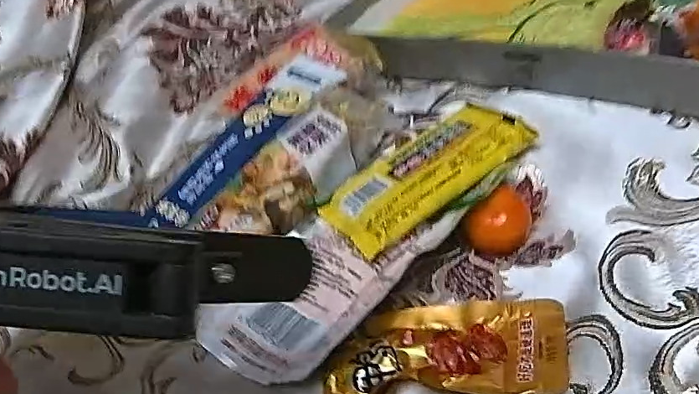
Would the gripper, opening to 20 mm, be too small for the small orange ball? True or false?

true

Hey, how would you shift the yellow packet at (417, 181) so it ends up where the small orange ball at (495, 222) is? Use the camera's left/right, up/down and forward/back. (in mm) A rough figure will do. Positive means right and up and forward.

(35, -21, -16)

